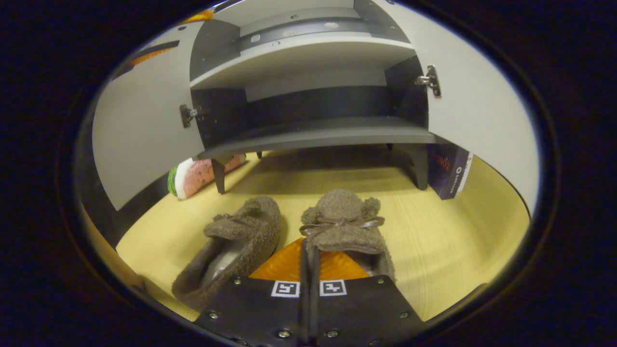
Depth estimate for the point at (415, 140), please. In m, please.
Roughly 0.206 metres from the viewpoint.
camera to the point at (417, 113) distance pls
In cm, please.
The point at (417, 113) sits about 23.8 centimetres away.
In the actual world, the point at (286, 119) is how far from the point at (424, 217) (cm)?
I'd say 49.4 centimetres.
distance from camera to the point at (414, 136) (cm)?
About 20.4 centimetres.
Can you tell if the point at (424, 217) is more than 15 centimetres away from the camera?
yes
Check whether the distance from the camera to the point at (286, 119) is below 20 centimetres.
no
